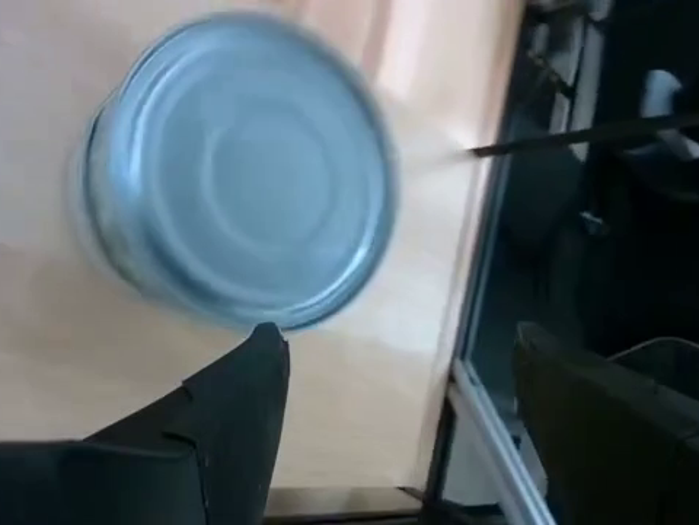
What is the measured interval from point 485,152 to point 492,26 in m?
0.15

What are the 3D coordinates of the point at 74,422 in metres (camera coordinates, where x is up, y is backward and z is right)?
(-0.052, -0.154, -0.090)

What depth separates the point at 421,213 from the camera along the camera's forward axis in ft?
0.84

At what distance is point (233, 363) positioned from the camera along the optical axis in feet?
0.27

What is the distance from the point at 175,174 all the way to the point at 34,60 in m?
0.07

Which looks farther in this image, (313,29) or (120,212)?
(313,29)

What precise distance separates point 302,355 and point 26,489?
0.17 metres

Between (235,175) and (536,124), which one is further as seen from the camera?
(536,124)

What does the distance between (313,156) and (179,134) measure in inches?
1.61

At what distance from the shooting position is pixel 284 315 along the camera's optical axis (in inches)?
5.63

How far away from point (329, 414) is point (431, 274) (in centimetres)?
9.5

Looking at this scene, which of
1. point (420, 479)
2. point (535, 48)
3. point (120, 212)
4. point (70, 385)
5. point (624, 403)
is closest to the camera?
point (624, 403)

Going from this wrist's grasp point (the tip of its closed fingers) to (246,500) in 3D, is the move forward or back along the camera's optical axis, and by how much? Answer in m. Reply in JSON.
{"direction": "back", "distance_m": 0.032}

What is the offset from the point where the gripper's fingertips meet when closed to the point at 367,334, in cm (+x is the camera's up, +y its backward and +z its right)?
(-1.6, -12.5, -0.2)

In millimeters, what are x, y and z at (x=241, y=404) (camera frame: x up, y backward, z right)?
(-22, -73, -17)

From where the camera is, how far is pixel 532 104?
0.40 metres

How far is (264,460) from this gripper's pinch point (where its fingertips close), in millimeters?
39

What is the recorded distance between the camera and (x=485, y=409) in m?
0.33

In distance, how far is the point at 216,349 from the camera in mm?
184

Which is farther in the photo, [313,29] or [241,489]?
[313,29]

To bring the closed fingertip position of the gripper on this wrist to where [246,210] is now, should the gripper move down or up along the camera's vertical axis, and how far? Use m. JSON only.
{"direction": "up", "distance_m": 0.035}

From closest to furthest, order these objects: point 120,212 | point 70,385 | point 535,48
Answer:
point 120,212 → point 70,385 → point 535,48

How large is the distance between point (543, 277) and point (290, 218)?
345 mm

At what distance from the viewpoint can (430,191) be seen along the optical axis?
0.26 metres

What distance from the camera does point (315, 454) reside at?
0.21m

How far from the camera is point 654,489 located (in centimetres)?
6.1

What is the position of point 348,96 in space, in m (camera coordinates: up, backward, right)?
(0.055, -0.156, 0.000)
